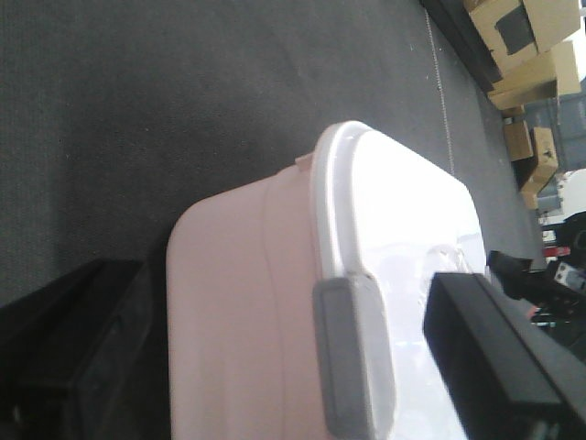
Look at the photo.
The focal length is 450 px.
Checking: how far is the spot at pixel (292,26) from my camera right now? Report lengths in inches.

20.8

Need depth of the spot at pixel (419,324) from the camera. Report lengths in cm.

21.2

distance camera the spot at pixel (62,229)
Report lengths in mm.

243

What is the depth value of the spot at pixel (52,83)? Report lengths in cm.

25.3

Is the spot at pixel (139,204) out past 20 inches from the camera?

No.

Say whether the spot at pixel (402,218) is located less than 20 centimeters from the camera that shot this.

No.

